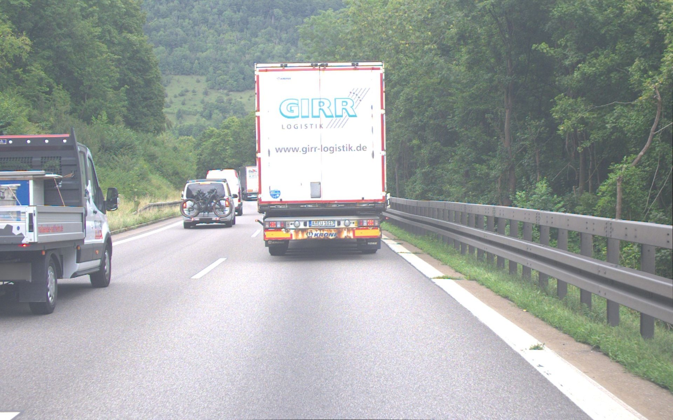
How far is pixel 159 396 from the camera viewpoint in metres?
8.90

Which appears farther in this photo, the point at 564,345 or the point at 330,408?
the point at 564,345

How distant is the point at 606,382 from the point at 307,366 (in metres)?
2.51

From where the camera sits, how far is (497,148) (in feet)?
158

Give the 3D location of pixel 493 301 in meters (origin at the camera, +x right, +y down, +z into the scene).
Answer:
(2.11, 1.26, 15.94)

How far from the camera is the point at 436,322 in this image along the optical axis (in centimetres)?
1340

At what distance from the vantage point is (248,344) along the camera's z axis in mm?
11654

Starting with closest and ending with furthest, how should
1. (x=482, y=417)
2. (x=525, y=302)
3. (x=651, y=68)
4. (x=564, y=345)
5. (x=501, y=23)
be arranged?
(x=482, y=417)
(x=564, y=345)
(x=525, y=302)
(x=651, y=68)
(x=501, y=23)

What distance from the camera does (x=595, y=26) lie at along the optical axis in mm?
32169

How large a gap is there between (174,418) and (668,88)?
2220 centimetres

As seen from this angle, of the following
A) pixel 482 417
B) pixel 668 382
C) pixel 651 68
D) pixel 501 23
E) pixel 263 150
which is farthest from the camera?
pixel 501 23

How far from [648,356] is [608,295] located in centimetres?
148

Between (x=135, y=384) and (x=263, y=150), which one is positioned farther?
(x=263, y=150)

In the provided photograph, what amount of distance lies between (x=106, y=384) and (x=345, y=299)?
286 inches

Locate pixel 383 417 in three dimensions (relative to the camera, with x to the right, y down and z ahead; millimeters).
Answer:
(337, 1419, 8108)

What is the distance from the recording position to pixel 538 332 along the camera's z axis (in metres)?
12.7

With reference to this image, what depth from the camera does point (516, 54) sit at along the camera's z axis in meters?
40.5

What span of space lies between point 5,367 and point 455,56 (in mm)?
42932

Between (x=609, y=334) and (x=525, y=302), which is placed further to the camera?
(x=525, y=302)

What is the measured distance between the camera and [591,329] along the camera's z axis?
481 inches

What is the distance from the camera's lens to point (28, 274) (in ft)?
42.6

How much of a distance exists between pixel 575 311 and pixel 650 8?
55.5 ft

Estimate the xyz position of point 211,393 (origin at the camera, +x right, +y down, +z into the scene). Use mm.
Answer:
(-917, 1397, 8971)
